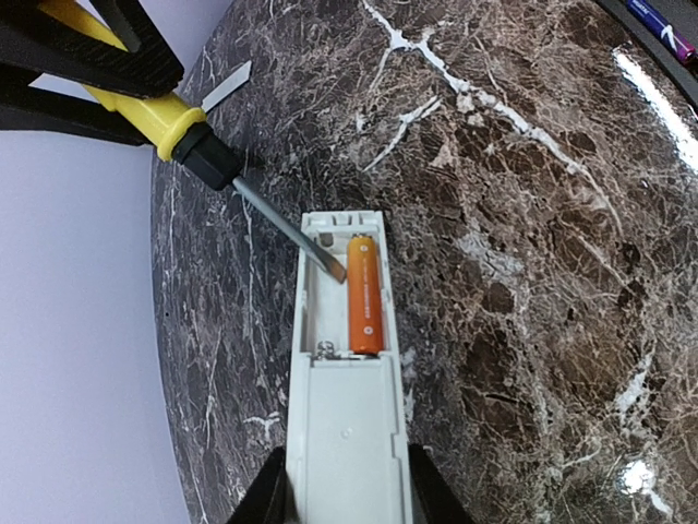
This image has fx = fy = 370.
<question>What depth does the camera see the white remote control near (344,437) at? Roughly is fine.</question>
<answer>8 centimeters or so.</answer>
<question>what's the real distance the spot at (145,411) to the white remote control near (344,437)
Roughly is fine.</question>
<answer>approx 62 centimeters</answer>
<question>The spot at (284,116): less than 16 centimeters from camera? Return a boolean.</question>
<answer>False</answer>
